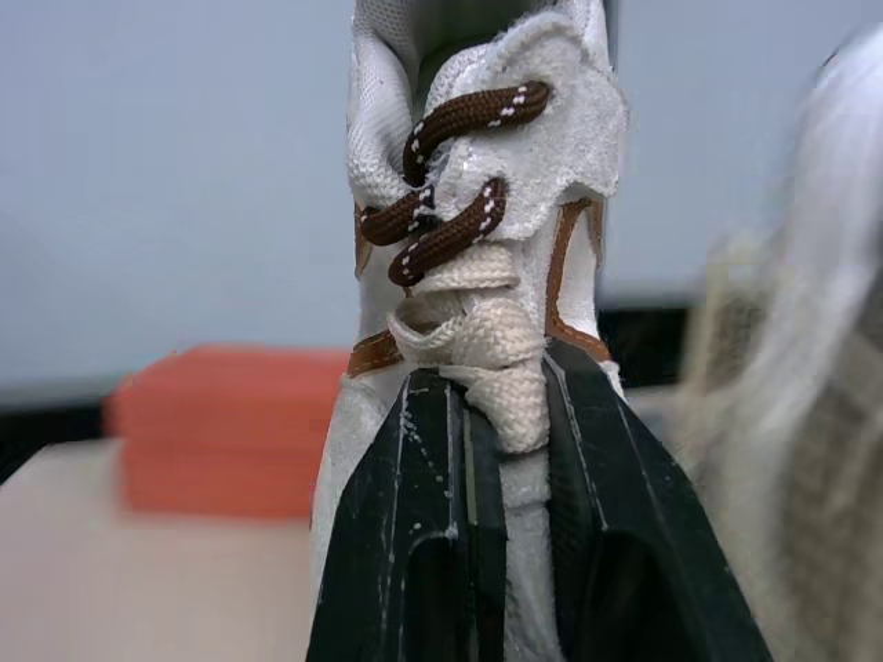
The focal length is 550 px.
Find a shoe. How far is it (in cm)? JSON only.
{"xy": [486, 137], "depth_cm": 8.1}
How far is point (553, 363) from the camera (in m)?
0.079
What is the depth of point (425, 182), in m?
0.083
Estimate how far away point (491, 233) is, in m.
0.080
